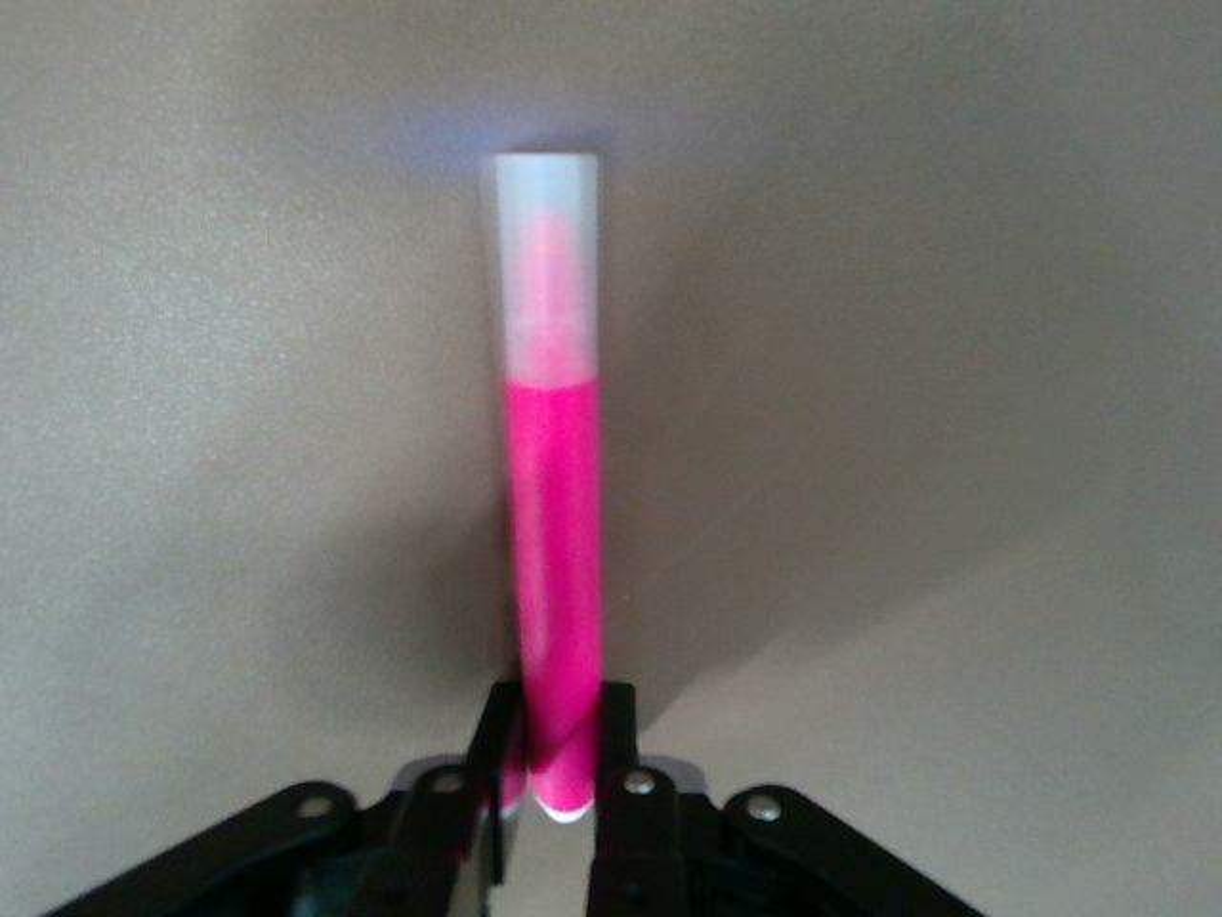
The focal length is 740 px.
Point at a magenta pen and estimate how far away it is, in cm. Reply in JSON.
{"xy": [545, 190], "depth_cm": 11.3}
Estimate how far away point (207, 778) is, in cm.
15.3
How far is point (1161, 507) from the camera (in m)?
0.161
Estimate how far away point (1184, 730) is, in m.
0.189
